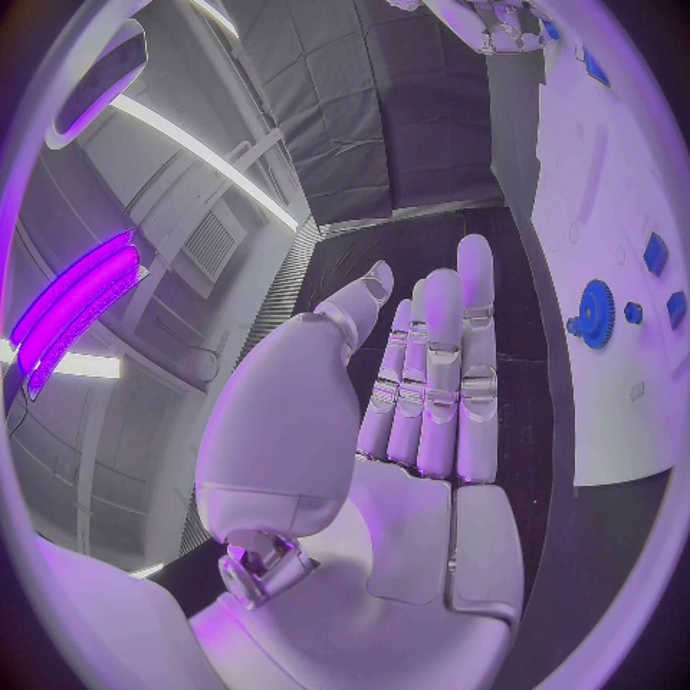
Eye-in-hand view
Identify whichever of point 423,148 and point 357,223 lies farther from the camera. point 357,223
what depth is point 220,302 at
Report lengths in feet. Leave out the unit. 5.3
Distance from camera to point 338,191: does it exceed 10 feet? No.
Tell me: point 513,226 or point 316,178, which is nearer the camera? point 513,226
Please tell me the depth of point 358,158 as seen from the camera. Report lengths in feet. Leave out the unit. 3.5
